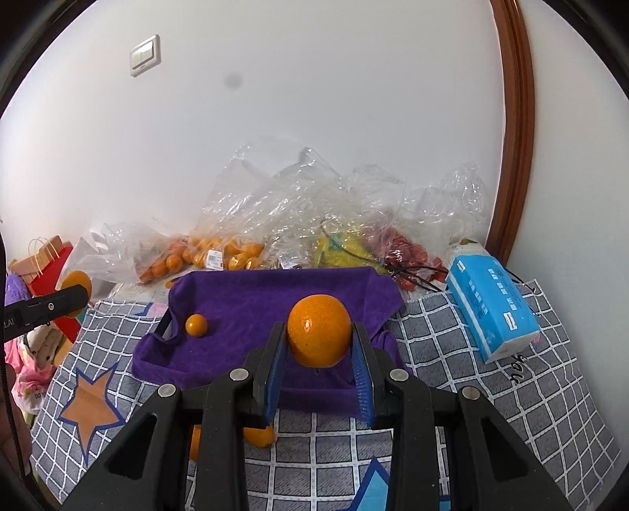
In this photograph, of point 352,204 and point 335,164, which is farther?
point 335,164

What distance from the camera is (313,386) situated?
258 millimetres

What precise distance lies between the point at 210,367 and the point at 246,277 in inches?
6.47

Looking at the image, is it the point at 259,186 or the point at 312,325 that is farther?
the point at 259,186

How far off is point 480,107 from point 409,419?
563 mm

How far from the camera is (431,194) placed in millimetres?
439

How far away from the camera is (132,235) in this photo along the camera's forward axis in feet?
1.20

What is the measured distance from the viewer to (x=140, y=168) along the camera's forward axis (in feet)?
1.40

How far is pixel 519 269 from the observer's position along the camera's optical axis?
43.4cm

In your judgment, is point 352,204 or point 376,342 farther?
point 352,204

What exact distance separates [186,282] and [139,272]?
10.9 centimetres

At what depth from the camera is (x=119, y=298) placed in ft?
1.35

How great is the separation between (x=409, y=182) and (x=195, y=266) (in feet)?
1.60

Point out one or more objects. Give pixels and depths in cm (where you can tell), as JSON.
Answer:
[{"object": "grey checked mat", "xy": [462, 368], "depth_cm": 24.0}, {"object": "blue tissue pack", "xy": [491, 307], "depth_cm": 24.4}, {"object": "red paper bag", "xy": [51, 271]}, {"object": "purple cloth", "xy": [256, 299], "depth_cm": 38.6}]

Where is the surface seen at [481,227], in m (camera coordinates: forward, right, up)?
(0.495, 0.400, 0.099)

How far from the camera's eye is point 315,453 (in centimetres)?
19.4

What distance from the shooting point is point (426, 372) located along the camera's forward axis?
0.848ft

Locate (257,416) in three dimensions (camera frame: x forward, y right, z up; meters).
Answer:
(0.062, -0.019, -0.045)
